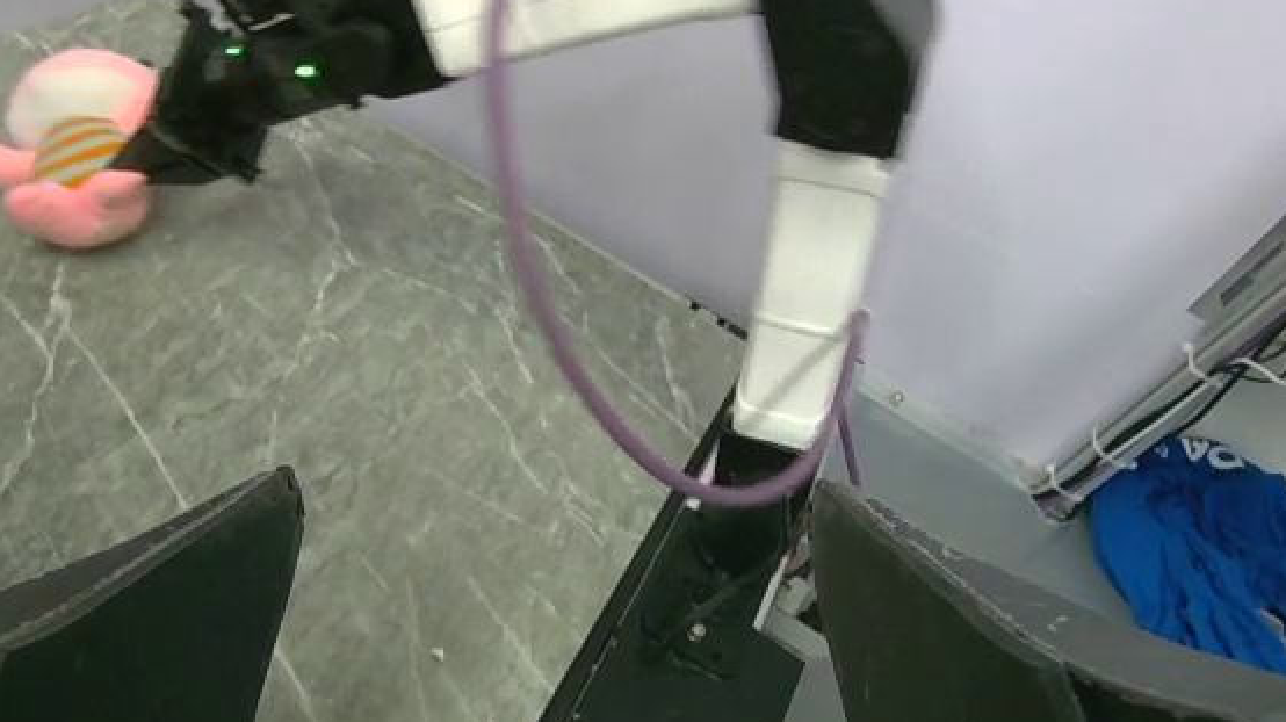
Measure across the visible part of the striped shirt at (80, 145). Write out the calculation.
Physical size: about 5.8 cm
Edge pixels: (46, 180), (105, 121)
Size in the image = sqrt((105 - 46)^2 + (180 - 121)^2) = 83 px
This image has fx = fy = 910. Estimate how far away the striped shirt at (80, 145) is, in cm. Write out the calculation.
Distance from the camera = focal length * physical size / size in the image = 910 * 5.8 / 83 = 63.6 cm
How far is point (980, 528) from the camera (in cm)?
78.5
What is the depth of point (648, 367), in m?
0.784
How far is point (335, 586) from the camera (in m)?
0.561
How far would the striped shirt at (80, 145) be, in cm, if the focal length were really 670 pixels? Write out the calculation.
Distance from the camera = focal length * physical size / size in the image = 670 * 5.8 / 83 = 46.8 cm
